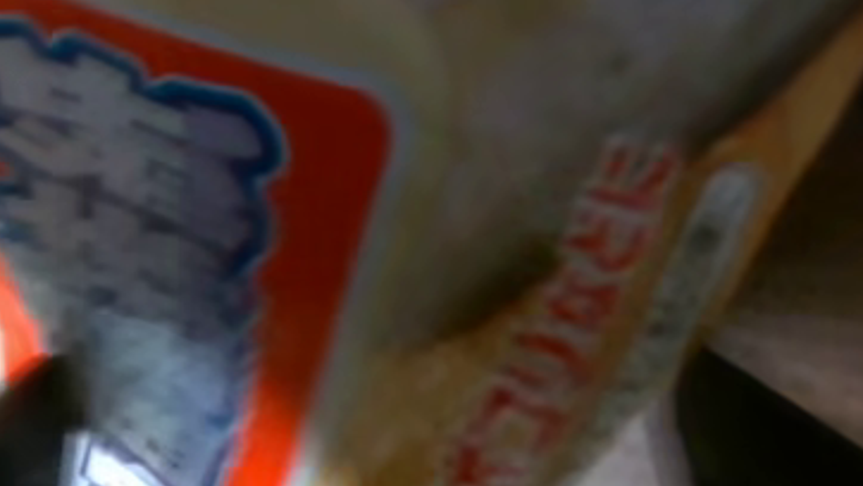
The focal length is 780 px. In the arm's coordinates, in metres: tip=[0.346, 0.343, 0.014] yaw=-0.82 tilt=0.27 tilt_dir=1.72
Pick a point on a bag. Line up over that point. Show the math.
Bag: at (249, 27)
Spot straight below the gripper: (349, 413)
Gap right in the image ~ -0.003 m
Gap up in the image ~ 0.051 m
Image right, in the arm's axes = (cos(yaw), sin(yaw)) = (cos(-0.82), sin(-0.82)) = (0.682, -0.731)
Image up, in the arm's axes = (-sin(yaw), cos(yaw)) = (0.731, 0.682)
Move = gap right * image right + gap up * image up = -0.003 * (0.682, -0.731) + 0.051 * (0.731, 0.682) = (0.035, 0.037) m
Goal = tip + move = (0.346, 0.343) + (0.035, 0.037) = (0.381, 0.380) m
Length of the move = sqrt(0.035**2 + 0.037**2) = 0.051 m
Lined up before moving (within 0.02 m)? 0.051 >= 0.02, so no
